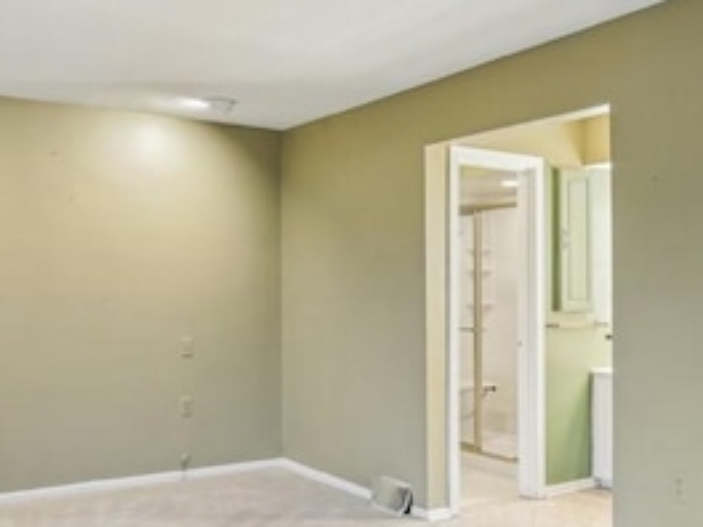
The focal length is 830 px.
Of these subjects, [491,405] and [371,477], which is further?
[491,405]

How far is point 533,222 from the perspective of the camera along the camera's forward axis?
17.3 feet

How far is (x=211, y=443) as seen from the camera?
5714mm

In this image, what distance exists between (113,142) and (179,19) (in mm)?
1934

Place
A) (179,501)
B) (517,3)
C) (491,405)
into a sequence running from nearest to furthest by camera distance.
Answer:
(517,3), (179,501), (491,405)

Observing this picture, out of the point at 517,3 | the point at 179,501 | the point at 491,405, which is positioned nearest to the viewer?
the point at 517,3

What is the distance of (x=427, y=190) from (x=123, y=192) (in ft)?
6.74

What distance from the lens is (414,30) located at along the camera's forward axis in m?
3.84

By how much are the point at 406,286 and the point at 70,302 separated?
7.01 feet

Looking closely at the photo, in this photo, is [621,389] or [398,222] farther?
[398,222]

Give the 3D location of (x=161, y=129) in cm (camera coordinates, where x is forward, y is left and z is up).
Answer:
(564, 128, 89)

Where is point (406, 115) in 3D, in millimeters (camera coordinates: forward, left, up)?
(4937, -320, 857)

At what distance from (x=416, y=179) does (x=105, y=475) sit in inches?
108

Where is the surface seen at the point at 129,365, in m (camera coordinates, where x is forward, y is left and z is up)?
(5.44, 1.47, -0.69)

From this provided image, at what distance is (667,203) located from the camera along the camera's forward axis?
3433 millimetres

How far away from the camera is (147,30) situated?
3.86m

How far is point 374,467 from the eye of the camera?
16.7ft

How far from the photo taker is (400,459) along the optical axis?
4.89 m

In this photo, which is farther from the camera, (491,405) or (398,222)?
(491,405)

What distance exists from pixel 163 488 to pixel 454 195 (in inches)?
104

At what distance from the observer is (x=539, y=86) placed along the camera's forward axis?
13.3 ft

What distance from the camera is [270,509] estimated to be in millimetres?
4813

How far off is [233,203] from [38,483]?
2258 mm
